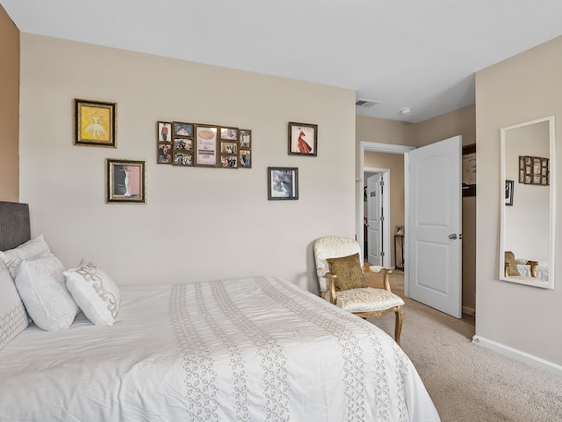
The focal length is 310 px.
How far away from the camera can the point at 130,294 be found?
89.3 inches

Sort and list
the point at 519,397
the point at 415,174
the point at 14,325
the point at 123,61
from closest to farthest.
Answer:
the point at 14,325 < the point at 519,397 < the point at 123,61 < the point at 415,174

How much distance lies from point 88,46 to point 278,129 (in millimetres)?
1762

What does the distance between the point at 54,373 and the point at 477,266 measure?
3388 mm

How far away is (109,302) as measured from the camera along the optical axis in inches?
69.0

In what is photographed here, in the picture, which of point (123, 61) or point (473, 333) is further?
point (473, 333)

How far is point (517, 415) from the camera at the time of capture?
190cm

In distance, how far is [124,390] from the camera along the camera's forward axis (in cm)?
116

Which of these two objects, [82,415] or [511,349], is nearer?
[82,415]

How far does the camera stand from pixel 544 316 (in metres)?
2.47

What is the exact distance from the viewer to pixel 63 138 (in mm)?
2501

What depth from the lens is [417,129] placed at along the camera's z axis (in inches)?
189

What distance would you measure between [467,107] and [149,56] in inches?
150

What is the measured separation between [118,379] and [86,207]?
1.82 meters

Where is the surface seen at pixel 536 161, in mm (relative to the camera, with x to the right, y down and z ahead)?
(2137, -413, 2543)

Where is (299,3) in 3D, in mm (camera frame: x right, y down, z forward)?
(121, -1380, 2051)

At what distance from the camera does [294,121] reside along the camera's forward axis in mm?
3265

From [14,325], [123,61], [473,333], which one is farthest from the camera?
[473,333]

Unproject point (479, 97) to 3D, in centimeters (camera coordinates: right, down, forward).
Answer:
(196, -112, 302)

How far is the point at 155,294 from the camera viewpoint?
2282 millimetres

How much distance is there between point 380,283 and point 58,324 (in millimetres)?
4802

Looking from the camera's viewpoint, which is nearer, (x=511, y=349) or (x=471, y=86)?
(x=511, y=349)

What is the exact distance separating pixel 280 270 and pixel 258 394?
1932 millimetres
